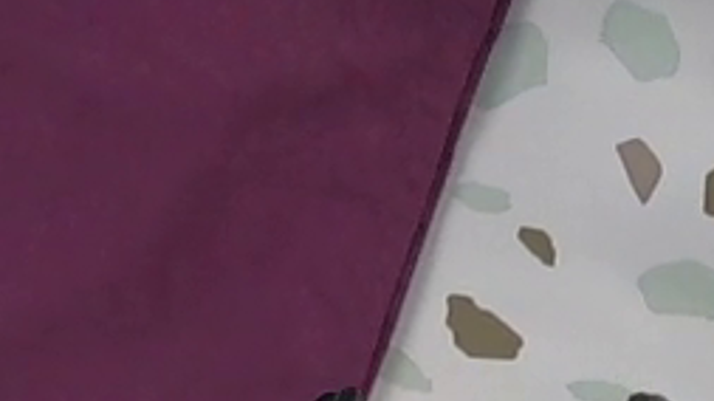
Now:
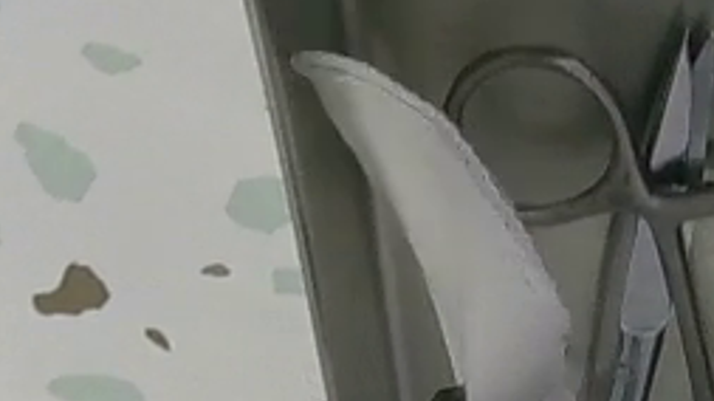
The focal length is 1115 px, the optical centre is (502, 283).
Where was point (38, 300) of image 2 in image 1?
out of view
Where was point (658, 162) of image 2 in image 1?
out of view
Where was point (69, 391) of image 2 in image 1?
out of view
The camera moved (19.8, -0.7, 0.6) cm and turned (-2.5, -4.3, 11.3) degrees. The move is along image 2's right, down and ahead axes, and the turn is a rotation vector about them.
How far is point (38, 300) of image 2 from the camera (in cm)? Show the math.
Same point in image 1: out of view, so can't triangulate
Depth ≈ 20.4 cm
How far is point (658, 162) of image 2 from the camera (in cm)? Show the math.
Same point in image 1: out of view, so can't triangulate
Depth ≈ 15.0 cm
